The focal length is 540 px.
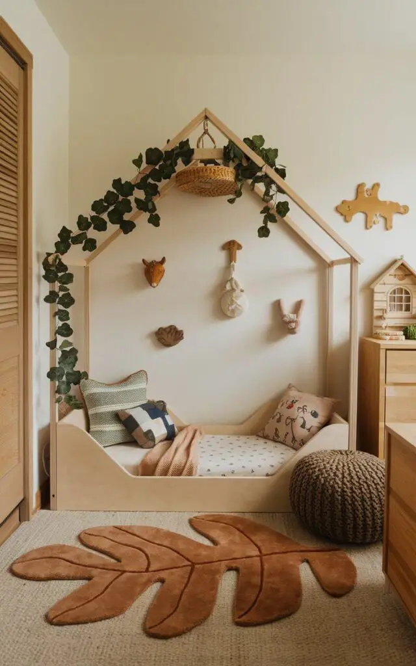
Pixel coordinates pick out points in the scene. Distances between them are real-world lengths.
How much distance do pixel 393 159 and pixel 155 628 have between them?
2.90m

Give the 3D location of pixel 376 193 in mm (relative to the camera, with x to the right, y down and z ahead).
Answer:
(1048, -867, 3340)

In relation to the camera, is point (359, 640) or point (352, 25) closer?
point (359, 640)

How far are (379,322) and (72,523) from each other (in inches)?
83.7

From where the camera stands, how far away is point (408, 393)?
9.75 feet

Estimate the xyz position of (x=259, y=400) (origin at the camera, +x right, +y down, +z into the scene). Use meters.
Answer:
(0.33, 0.43, 3.41)

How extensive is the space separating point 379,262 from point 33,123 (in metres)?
2.16

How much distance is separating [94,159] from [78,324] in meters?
1.03

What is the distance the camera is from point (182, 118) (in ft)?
10.8

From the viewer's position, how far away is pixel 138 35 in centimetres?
306

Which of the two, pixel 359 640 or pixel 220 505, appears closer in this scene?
pixel 359 640

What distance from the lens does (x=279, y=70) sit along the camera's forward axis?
10.8 feet

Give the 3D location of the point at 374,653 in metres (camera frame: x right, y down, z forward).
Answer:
(0.53, 1.01, 1.70)

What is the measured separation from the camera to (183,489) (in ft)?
8.92

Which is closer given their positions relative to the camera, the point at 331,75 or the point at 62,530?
the point at 62,530

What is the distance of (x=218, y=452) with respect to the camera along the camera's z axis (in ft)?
9.67

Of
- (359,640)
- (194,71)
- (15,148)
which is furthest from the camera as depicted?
(194,71)

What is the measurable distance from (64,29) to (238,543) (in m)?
2.85

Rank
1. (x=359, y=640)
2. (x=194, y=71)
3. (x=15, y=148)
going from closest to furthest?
(x=359, y=640) < (x=15, y=148) < (x=194, y=71)

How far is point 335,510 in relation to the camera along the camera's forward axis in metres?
2.34

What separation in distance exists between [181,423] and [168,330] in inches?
23.3

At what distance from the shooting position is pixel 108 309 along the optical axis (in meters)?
3.37

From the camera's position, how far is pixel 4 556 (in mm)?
2277
